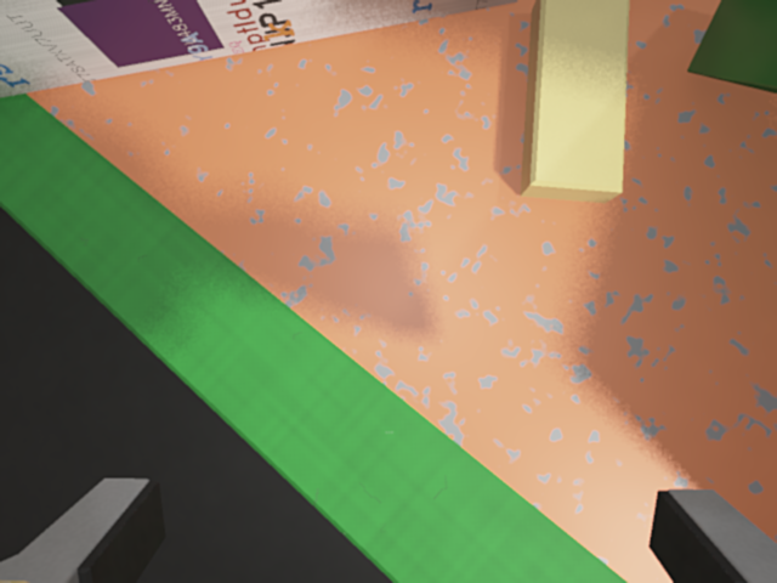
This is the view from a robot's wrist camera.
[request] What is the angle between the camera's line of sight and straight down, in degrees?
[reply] approx. 6 degrees
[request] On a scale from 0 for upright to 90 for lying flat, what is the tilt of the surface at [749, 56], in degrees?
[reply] approx. 0 degrees
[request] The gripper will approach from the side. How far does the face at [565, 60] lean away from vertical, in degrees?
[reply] approx. 90 degrees
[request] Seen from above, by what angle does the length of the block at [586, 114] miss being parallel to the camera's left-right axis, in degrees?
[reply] approx. 85 degrees
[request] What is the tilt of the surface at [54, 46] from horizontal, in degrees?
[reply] approx. 90 degrees
